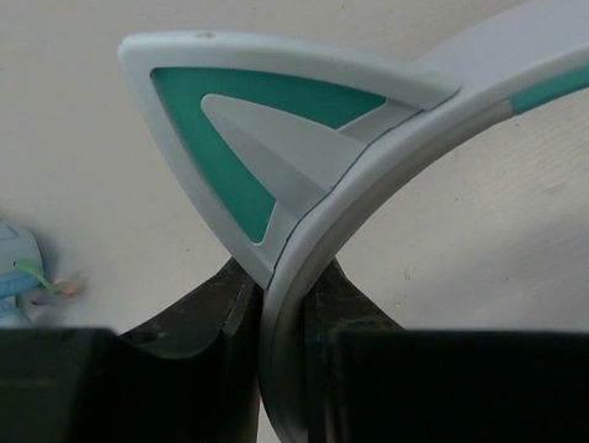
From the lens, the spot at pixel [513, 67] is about 7 centimeters away.
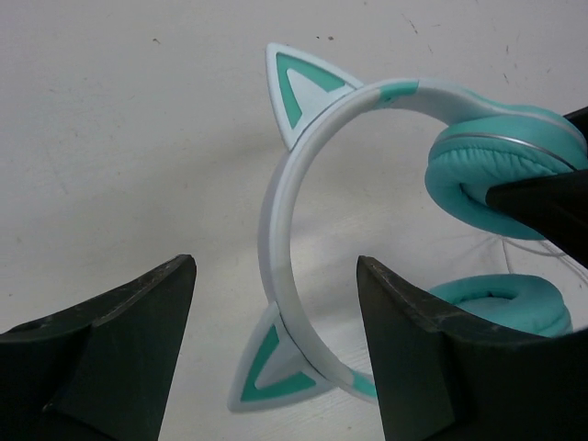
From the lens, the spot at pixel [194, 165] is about 38 centimeters away.
